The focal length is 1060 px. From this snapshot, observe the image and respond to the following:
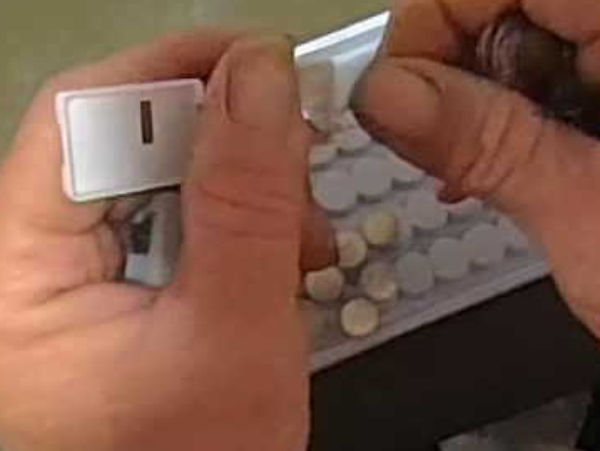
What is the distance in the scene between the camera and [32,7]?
378mm

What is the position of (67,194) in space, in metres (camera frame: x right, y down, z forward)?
(-0.041, -0.005, 0.189)

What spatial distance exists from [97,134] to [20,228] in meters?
0.021

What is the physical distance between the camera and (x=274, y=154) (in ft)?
0.641

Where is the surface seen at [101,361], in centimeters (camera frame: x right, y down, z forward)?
(-3.4, 2.4, 18.8)

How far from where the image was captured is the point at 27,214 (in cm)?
18.7

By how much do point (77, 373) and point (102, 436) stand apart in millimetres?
12

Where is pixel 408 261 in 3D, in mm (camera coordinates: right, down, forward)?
(33, 11, 315)

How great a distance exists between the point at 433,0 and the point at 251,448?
0.092m

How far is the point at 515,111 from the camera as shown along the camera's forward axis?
7.81 inches

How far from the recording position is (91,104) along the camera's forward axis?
0.190m

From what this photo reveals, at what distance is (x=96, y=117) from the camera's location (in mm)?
191

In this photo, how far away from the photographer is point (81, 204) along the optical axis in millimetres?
193

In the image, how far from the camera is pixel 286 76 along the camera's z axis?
195 millimetres

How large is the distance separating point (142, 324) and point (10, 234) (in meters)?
0.028

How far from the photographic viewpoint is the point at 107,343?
18.9cm
